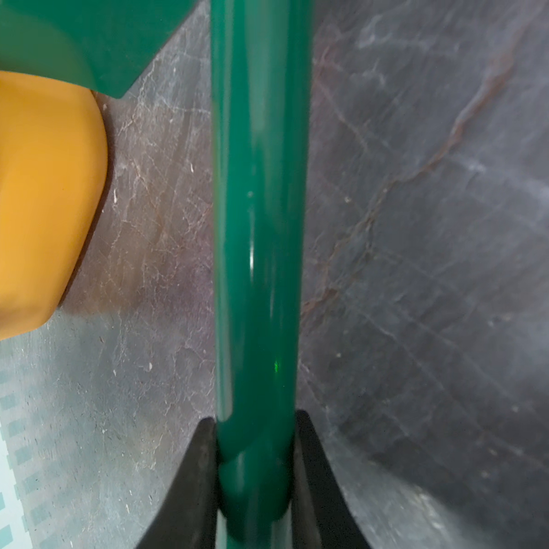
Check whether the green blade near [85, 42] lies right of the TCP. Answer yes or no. No.
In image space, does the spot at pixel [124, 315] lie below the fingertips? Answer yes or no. No.
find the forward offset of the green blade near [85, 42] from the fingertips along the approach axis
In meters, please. 0.083
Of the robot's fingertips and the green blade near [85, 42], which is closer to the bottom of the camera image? The robot's fingertips.
